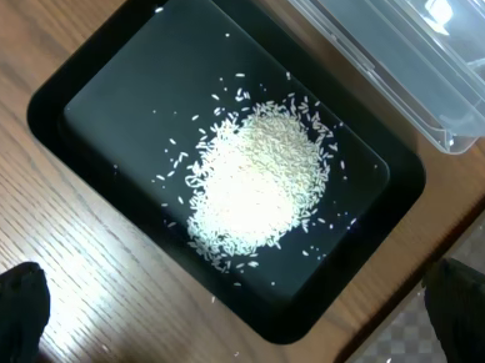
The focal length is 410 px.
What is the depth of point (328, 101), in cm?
35.8
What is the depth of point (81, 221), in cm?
33.3
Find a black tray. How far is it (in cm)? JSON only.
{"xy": [188, 36], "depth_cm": 34.8}
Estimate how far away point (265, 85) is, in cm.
35.3
